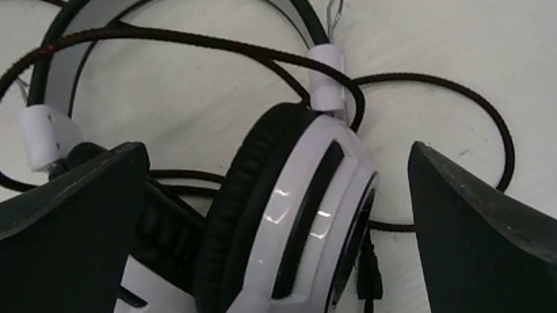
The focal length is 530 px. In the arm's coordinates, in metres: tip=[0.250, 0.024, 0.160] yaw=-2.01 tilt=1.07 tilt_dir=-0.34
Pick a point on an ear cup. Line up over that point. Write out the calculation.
Ear cup: at (236, 213)
Where the gripper would land: (302, 167)
Gap right in the picture: about -0.023 m
Gap up in the picture: about -0.016 m
Picture right, in the arm's axes = (cos(yaw), sin(yaw)) = (cos(-2.01), sin(-2.01)) = (-0.425, -0.905)
Picture up, in the arm's axes = (-sin(yaw), cos(yaw)) = (0.905, -0.425)
Move = gap right * picture right + gap up * picture up = -0.023 * (-0.425, -0.905) + (-0.016) * (0.905, -0.425) = (-0.005, 0.028) m
Goal = tip + move = (0.250, 0.024) + (-0.005, 0.028) = (0.245, 0.052) m
Distance to move = sqrt((-0.005)^2 + 0.028^2) = 0.028 m
Lined up before moving (within 0.02 m)? 0.028 >= 0.02, so no
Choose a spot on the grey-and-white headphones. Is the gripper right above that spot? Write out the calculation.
Grey-and-white headphones: at (258, 268)
Where the gripper would land: (302, 167)
Gap right in the picture: about -0.015 m
Gap up in the picture: about -0.036 m
Picture right, in the arm's axes = (cos(yaw), sin(yaw)) = (cos(-2.01), sin(-2.01)) = (-0.425, -0.905)
Picture up, in the arm's axes = (-sin(yaw), cos(yaw)) = (0.905, -0.425)
Move = gap right * picture right + gap up * picture up = -0.015 * (-0.425, -0.905) + (-0.036) * (0.905, -0.425) = (-0.026, 0.029) m
Goal = tip + move = (0.250, 0.024) + (-0.026, 0.029) = (0.224, 0.053) m
Distance to move = sqrt((-0.026)^2 + 0.029^2) = 0.039 m
Lined up (within 0.02 m)? 0.039 >= 0.02, so no
